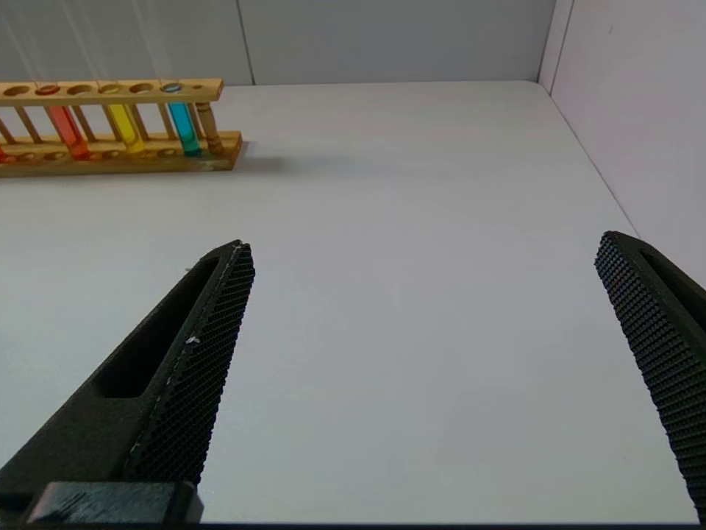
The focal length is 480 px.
[request] Is the distance from the camera to the surface at [82, 441] smaller than the distance from the camera to the surface at [526, 206]?
[reply] yes
[request] Please tell me the depth of the surface at [512, 22] as seen from the camera. Measure in m. Reply in plain English.
[reply] The depth is 0.675 metres.
[request] Does the surface at [218, 235] fall at a range of less than 1.1 metres from the camera?
[reply] yes
[request] I'd like the distance from the camera to the surface at [1, 54]. Measure in m. Reply in plain English.
[reply] Approximately 0.685 metres.
[request] Quick check: how far is the surface at [1, 54] from the surface at [526, 206]? Measure in m. Reply in plain English.
[reply] Somewhere around 0.720 metres.
[request] distance the surface at [82, 441] and the surface at [298, 377]
Measure in m. Reply in plain English.
[reply] The distance is about 0.243 metres.
[request] Please tell me the depth of the surface at [298, 377] as seen from the camera. Measure in m. Reply in plain English.
[reply] The depth is 0.301 metres.
